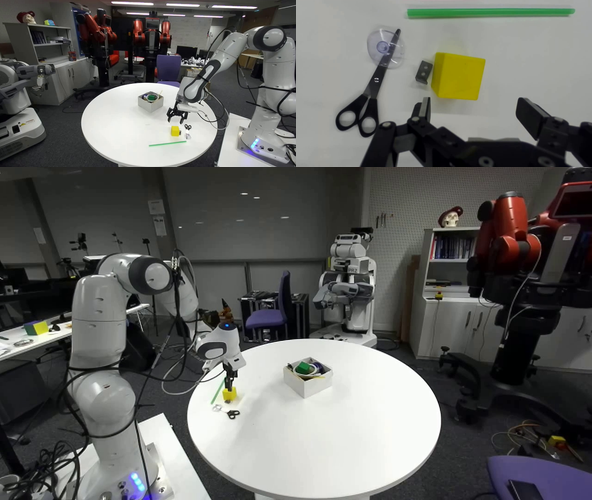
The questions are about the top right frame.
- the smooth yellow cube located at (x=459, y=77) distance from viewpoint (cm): 17.5
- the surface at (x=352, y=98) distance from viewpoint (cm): 20.2
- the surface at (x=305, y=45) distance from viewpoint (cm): 18.0
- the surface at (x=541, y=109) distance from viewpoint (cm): 12.9
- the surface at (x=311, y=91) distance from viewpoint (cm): 19.1
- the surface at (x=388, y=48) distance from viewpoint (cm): 19.9
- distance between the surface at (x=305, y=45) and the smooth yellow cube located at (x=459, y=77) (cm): 17.8
